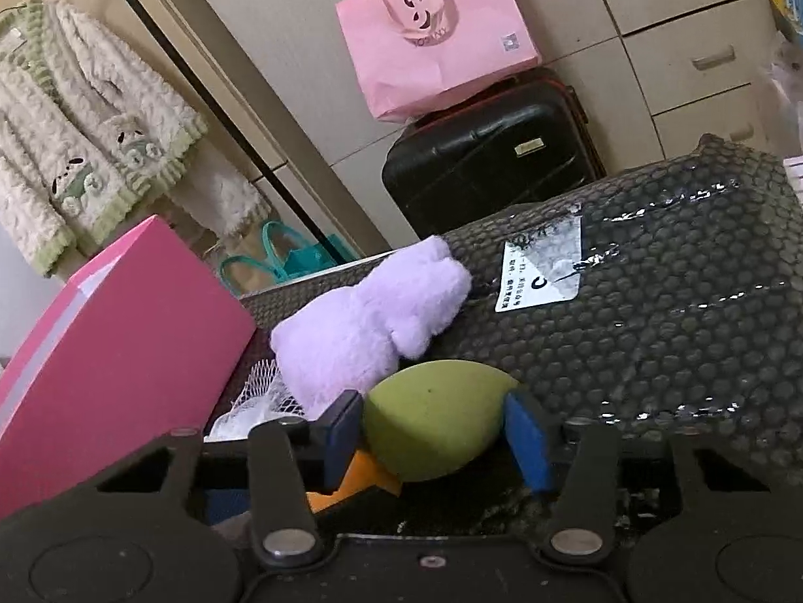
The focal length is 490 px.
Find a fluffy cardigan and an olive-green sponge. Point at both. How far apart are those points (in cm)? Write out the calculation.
Fluffy cardigan: pixel (70, 132), depth ≈ 83.1 cm
Olive-green sponge: pixel (433, 415), depth ≈ 13.9 cm
Difference in the image plane ≈ 90.4 cm
Depth difference = 83.1 - 13.9 = 69.2 cm
Distance = sqrt(difference in the image plane^2 + depth difference^2) = sqrt(90.4^2 + 69.2^2) = 113.8 cm
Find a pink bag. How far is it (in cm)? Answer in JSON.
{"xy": [437, 29], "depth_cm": 73.5}
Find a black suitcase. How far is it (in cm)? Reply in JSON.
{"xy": [517, 144], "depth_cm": 75.6}
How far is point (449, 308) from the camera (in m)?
0.215
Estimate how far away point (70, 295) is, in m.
0.375
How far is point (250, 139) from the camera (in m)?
1.199
